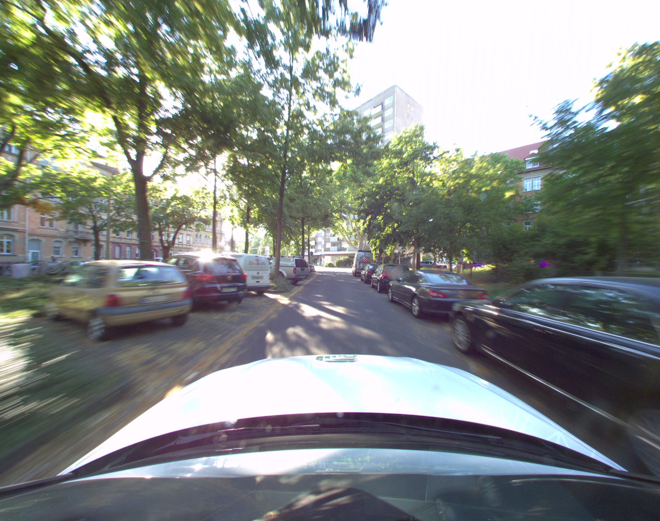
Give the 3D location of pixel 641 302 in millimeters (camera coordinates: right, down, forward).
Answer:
(2442, 323, 1945)

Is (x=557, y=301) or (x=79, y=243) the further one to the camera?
(x=79, y=243)

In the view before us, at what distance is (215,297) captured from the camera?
7.27 meters

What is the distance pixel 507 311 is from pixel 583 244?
851cm

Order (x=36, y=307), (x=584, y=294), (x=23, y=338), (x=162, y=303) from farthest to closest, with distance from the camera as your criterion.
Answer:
(x=36, y=307) > (x=162, y=303) > (x=23, y=338) > (x=584, y=294)

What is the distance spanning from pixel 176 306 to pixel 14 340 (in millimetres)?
2379

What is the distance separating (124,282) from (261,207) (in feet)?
47.0

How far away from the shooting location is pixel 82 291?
16.3 feet

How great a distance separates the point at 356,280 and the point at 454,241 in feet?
31.7

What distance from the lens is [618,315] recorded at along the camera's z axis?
2.05 metres

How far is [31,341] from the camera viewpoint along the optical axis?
2929mm

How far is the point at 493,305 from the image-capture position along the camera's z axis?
3.56m

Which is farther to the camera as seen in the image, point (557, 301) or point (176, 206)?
point (176, 206)

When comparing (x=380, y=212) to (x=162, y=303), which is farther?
(x=380, y=212)

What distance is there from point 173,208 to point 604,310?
3598cm

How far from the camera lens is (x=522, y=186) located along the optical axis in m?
10.2

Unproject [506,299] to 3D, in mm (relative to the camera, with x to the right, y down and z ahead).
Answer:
(2370, 513, 3355)

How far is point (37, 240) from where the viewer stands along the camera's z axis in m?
31.2

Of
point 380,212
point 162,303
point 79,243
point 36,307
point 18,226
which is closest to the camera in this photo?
point 162,303

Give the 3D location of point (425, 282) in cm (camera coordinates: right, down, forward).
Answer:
(262, 59, 690)

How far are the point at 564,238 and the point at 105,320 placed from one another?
43.3 feet

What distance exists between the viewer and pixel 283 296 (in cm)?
1111

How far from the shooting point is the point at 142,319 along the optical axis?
4.86 meters
